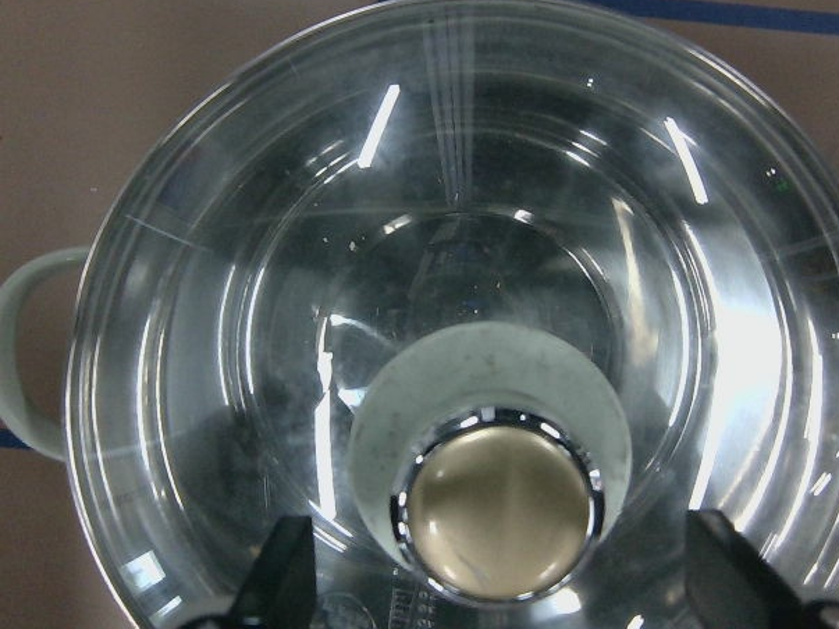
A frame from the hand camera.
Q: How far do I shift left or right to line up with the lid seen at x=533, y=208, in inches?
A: My estimate is 0.9 in to the right.
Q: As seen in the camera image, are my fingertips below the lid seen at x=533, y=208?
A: Yes.
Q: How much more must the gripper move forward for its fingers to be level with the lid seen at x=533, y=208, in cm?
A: Close to 11.4 cm.
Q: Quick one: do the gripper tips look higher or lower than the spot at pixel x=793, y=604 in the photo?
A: The gripper tips are higher in the photo.
